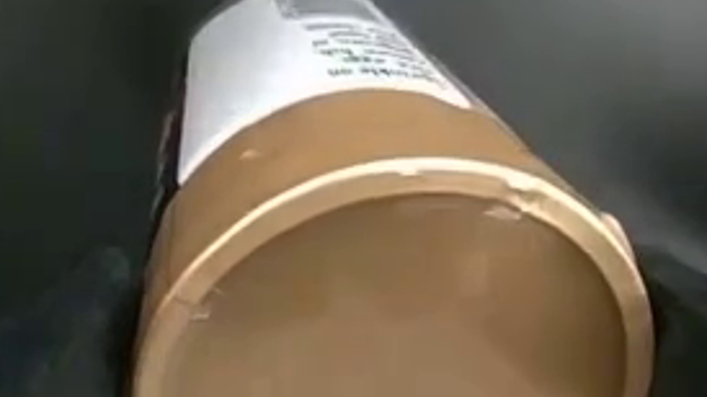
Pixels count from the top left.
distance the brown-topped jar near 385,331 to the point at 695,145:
15.4 cm
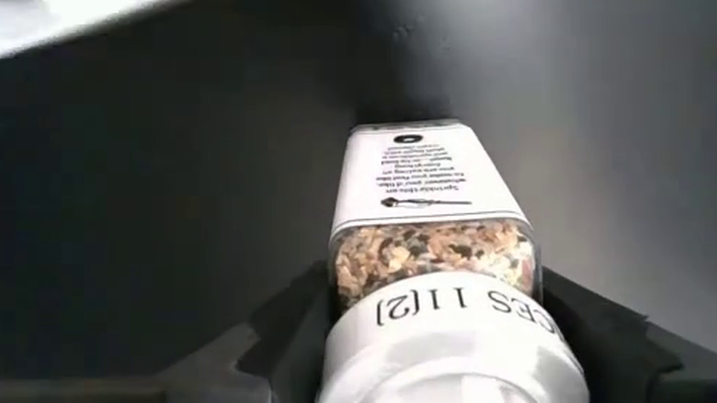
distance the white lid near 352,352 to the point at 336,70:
12.5 cm
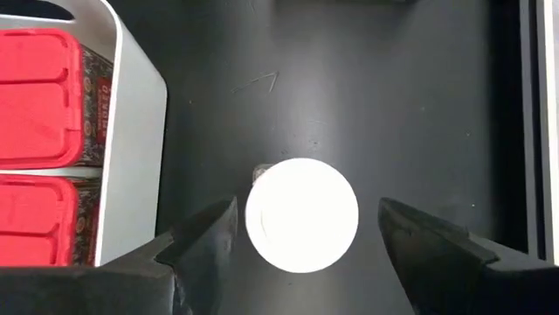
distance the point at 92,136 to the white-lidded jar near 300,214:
11.6 cm
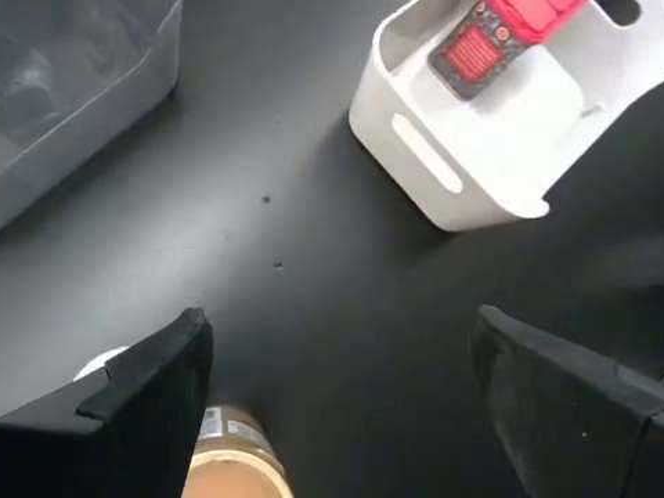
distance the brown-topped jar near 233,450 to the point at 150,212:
17.6 cm
